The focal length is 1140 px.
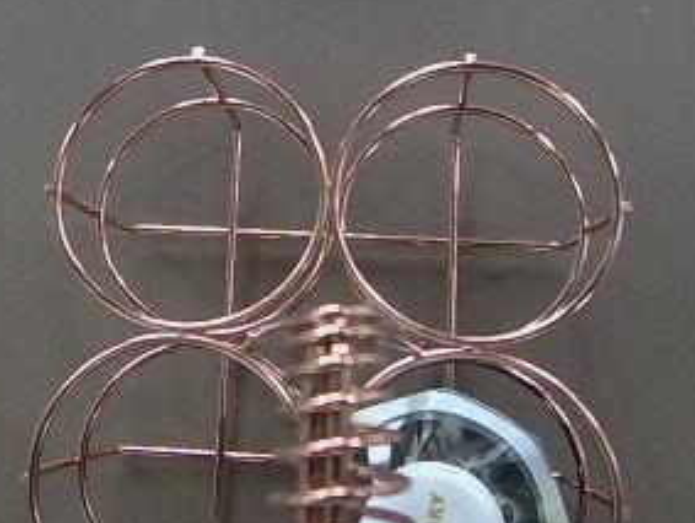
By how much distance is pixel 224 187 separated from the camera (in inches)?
18.52

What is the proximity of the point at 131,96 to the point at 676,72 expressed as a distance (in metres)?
0.225

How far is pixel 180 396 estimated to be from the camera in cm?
46.0

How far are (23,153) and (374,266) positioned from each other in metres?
0.156

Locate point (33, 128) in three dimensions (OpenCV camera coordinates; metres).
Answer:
(-0.134, -0.056, 0.476)

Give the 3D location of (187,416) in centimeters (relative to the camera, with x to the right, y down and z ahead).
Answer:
(-6.4, 6.1, 45.9)

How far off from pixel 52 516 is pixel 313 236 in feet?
0.496

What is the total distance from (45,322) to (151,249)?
0.053 m

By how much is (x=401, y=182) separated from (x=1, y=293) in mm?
172

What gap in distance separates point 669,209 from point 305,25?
16.4 centimetres

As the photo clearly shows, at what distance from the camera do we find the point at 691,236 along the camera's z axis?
18.23 inches

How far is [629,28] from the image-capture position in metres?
0.474

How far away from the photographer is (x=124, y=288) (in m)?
0.462

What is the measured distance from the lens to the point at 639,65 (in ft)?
1.549

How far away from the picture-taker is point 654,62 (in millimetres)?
472

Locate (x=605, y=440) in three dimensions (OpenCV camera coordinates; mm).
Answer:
(97, 67, 451)

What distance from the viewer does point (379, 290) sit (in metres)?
0.463

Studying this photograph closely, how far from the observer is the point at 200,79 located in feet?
1.565
